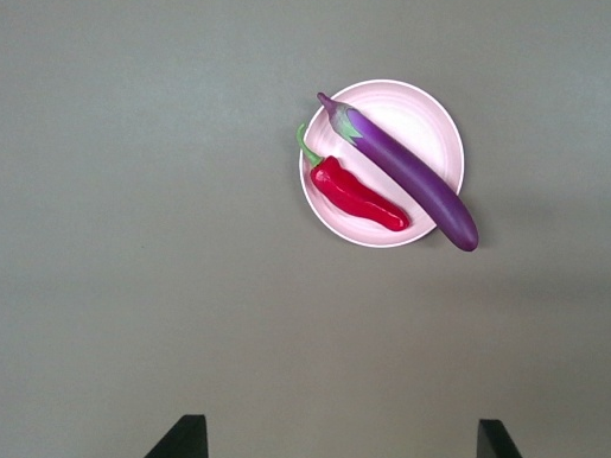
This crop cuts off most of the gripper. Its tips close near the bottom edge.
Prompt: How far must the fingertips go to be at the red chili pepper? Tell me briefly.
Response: About 41.8 cm.

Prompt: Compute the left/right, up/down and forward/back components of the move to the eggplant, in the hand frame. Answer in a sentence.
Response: Travel 4.7 cm right, 15.0 cm up and 37.7 cm forward.

